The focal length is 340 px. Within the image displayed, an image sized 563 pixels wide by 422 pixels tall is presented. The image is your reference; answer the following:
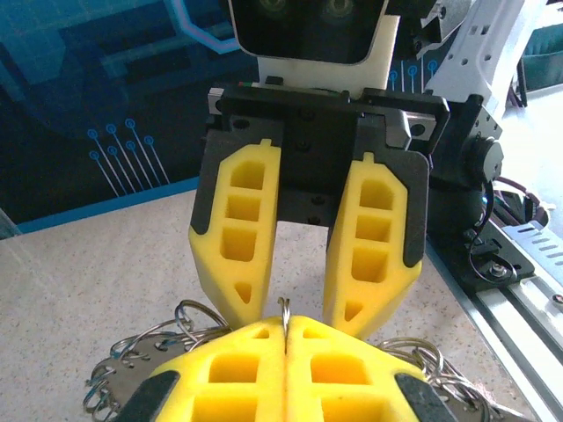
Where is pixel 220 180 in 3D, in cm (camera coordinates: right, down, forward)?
(-2.0, -1.0, 11.3)

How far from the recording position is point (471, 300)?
1.055 feet

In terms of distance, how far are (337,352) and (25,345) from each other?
1.592 feet

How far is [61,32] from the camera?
1.743ft

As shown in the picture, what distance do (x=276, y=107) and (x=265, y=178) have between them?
0.103 feet

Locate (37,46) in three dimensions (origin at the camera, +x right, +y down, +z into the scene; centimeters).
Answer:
(-38.8, -26.1, 53.8)

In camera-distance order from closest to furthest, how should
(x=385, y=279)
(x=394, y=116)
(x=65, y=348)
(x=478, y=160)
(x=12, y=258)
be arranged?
(x=385, y=279) < (x=394, y=116) < (x=478, y=160) < (x=65, y=348) < (x=12, y=258)

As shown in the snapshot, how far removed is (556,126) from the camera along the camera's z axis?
0.522 meters

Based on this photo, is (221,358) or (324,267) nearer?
(221,358)

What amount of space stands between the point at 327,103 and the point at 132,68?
555mm

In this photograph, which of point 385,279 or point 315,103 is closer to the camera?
point 385,279

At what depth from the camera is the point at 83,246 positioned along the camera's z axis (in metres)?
0.562

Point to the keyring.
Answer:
(284,305)

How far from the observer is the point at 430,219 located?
1.230 ft

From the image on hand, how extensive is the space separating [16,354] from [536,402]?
52.1 centimetres

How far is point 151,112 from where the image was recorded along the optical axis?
0.613 m

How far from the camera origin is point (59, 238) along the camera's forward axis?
0.600m

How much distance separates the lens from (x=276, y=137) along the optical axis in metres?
0.122
